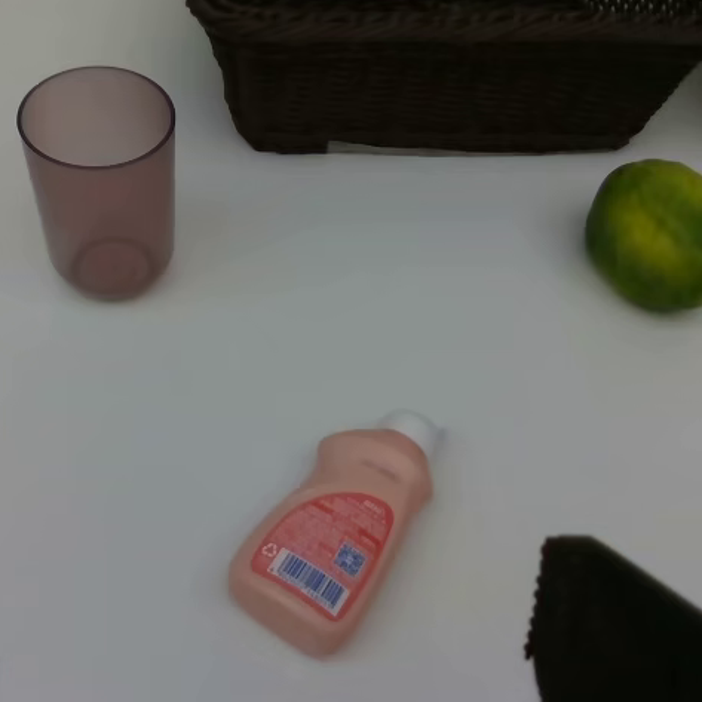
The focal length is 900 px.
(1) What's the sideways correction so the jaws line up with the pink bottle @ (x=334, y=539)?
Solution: right 3.7 cm
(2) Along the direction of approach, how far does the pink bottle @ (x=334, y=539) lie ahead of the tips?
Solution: about 20.1 cm
